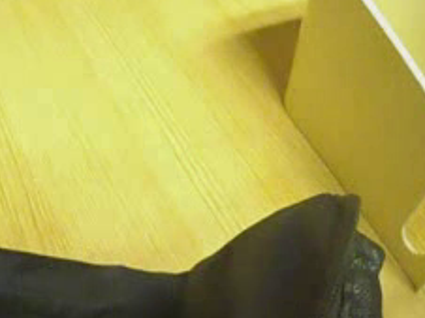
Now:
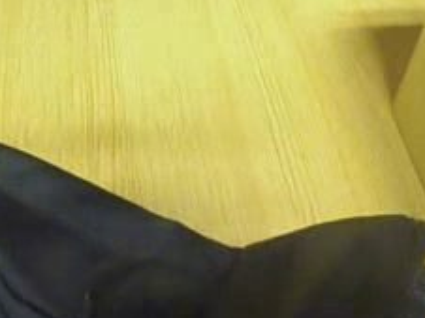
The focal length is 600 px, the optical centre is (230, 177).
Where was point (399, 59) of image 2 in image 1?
[281, 59]
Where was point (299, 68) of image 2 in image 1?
[186, 90]
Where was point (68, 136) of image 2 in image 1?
out of view
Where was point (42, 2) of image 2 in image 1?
out of view
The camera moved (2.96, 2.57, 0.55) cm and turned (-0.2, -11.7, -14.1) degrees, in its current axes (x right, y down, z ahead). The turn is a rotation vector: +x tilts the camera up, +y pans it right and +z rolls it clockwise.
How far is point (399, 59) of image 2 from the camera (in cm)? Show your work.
In image 1: (281, 59)
Lens distortion: too large to triangulate
Depth: about 53.7 cm
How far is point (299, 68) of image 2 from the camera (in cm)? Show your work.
In image 1: (186, 90)
Lens distortion: too large to triangulate
Depth: about 52.1 cm
